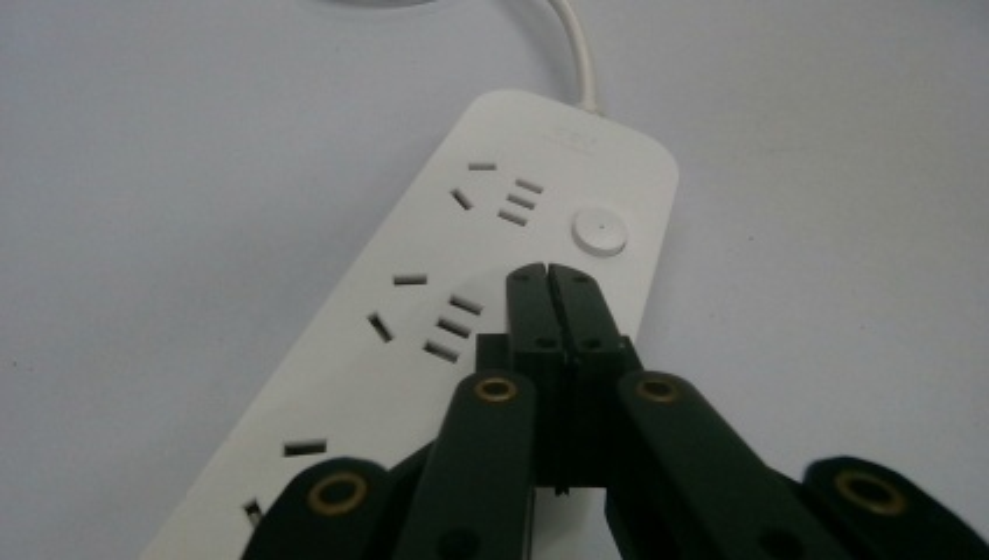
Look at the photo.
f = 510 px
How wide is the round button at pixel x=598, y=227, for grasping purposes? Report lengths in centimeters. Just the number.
1.4
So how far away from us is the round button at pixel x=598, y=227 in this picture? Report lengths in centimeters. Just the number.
13.0
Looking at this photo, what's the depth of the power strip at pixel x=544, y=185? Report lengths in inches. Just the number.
5.4
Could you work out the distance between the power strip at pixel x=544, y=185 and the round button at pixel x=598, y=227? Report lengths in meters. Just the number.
0.020
